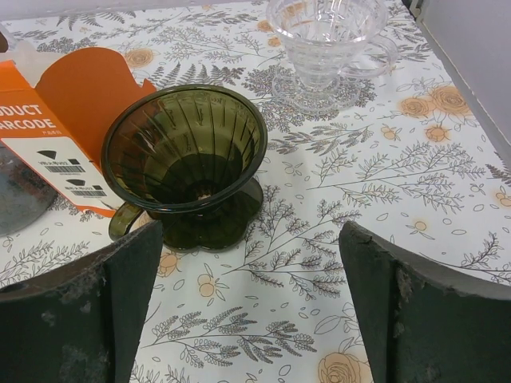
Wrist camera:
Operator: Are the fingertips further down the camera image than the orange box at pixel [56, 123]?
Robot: Yes.
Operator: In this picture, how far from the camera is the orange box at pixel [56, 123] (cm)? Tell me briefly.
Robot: Estimated at 18 cm.
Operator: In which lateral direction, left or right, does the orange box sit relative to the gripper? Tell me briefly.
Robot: Going by the photo, left.
